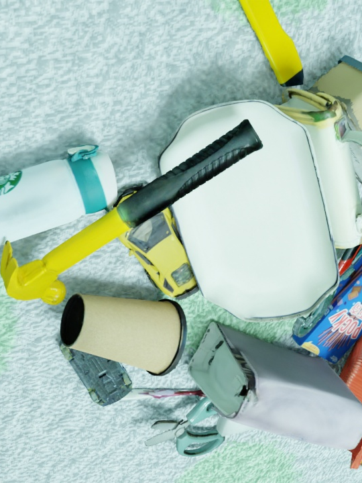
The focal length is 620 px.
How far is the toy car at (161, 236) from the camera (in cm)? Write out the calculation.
Edges: (121, 194), (194, 292)
True span across the view ≈ 13.9 cm
Span in pixels = √((194 - 121)² + (292 - 194)²) = 122 px
Distance from the camera = focal length × true span / span in pixels = 620 × 13.9 / 122 = 70.6 cm
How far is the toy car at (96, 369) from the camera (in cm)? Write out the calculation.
Edges: (60, 340), (102, 405)
True span across the view ≈ 9.6 cm
Span in pixels = √((102 - 60)² + (405 - 340)²) = 77 px
Distance from the camera = focal length × true span / span in pixels = 620 × 9.6 / 77 = 77.3 cm
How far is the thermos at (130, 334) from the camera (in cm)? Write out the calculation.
Edges: (60, 330), (185, 338)
True span across the view ≈ 14.5 cm
Span in pixels = √((185 - 60)² + (338 - 330)²) = 125 px
Distance from the camera = focal length × true span / span in pixels = 620 × 14.5 / 125 = 71.9 cm
